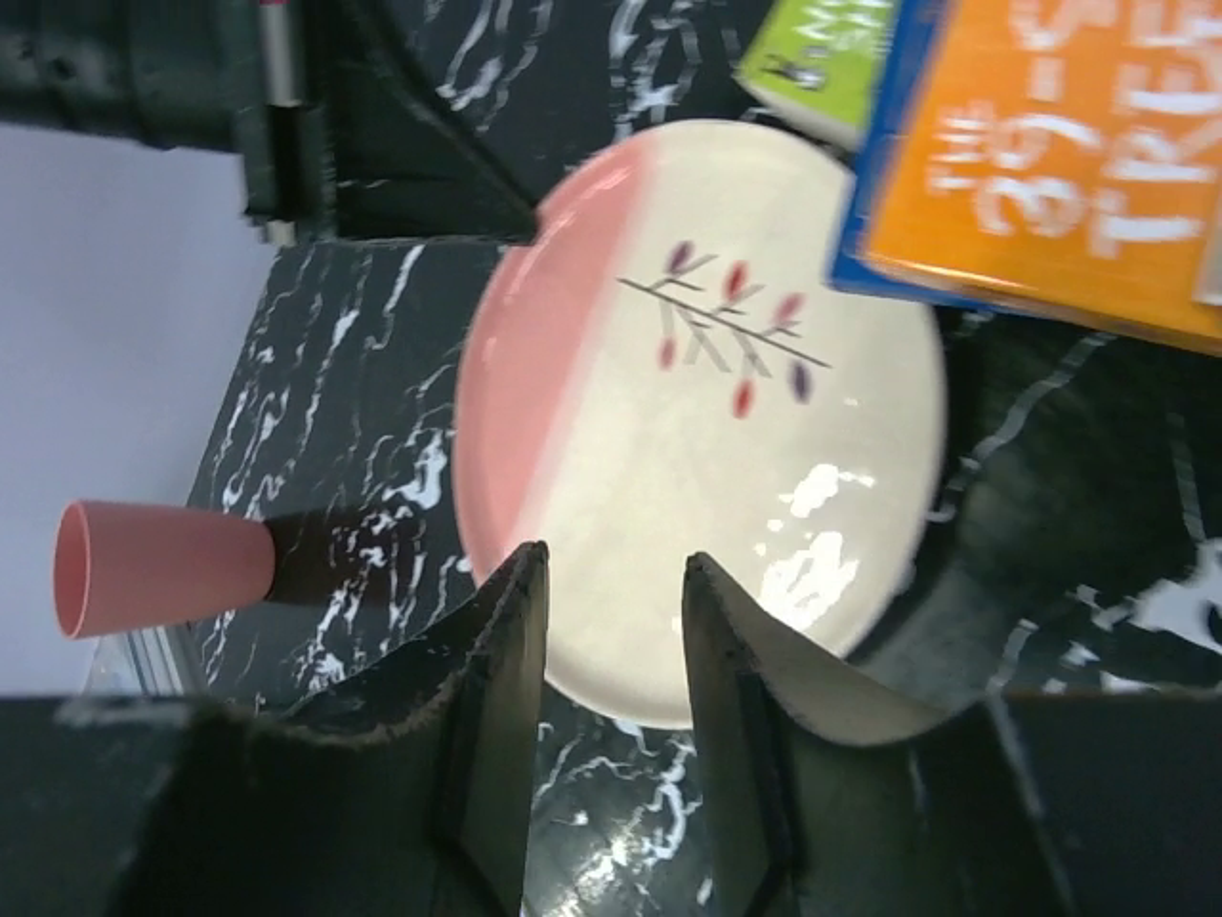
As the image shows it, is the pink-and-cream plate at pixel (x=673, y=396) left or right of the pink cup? right
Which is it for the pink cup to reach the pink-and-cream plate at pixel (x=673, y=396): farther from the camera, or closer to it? closer
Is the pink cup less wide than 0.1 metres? yep
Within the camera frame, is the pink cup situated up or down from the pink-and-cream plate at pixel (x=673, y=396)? down
